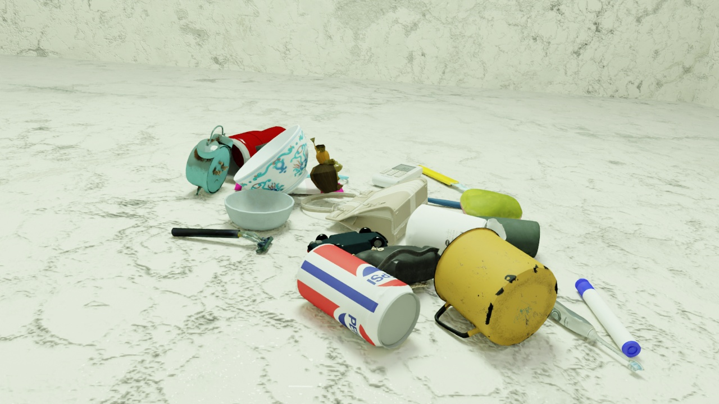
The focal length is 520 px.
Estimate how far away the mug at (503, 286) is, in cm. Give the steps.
Edges: (434, 286), (557, 286)
Actual size parallel to the image plane: about 13.5 cm
Size in the image = 557 - 434 = 123 px
Depth = focal length * actual size / size in the image = 520 * 13.5 / 123 = 57.1 cm
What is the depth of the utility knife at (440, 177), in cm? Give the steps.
Edges: (419, 166), (469, 188)
Actual size parallel to the image plane: about 11.4 cm
Size in the image = sqrt((469 - 419)^2 + (188 - 166)^2) = 55 px
Depth = focal length * actual size / size in the image = 520 * 11.4 / 55 = 107.8 cm
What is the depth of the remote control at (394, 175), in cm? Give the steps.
Edges: (372, 182), (421, 167)
Actual size parallel to the image plane: about 10.6 cm
Size in the image = sqrt((421 - 372)^2 + (182 - 167)^2) = 51 px
Depth = focal length * actual size / size in the image = 520 * 10.6 / 51 = 108.1 cm
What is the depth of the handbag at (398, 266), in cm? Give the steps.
Edges: (355, 255), (439, 259)
Actual size parallel to the image plane: about 10.4 cm
Size in the image = sqrt((439 - 355)^2 + (259 - 255)^2) = 84 px
Depth = focal length * actual size / size in the image = 520 * 10.4 / 84 = 64.4 cm
